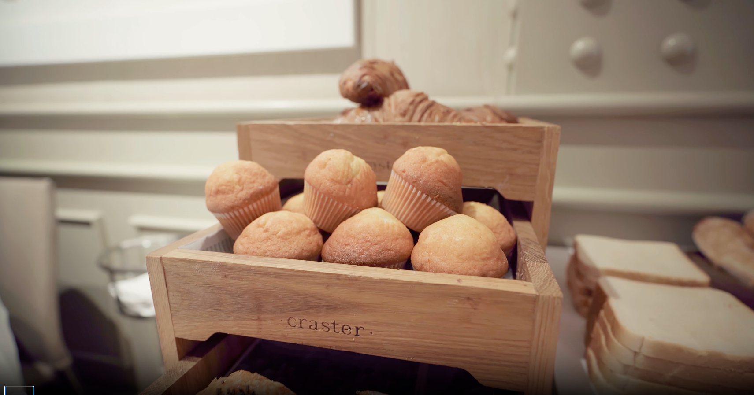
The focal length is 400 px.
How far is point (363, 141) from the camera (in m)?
0.34
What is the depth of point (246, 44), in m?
0.60
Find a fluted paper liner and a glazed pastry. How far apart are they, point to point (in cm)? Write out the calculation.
Fluted paper liner: at (249, 213), depth: about 30.6 cm
Glazed pastry: at (371, 81), depth: about 37.6 cm
Gap in the image plane: about 15.1 cm
Depth gap = 37.6 - 30.6 = 7.0 cm
Total distance = sqrt(gap in the image plane^2 + depth gap^2) = sqrt(15.1^2 + 7.0^2) = 16.6 cm
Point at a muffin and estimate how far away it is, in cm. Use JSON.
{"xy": [459, 249], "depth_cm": 26.0}
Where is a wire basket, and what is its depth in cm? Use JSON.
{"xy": [132, 273], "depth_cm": 64.4}
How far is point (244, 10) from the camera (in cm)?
58.6
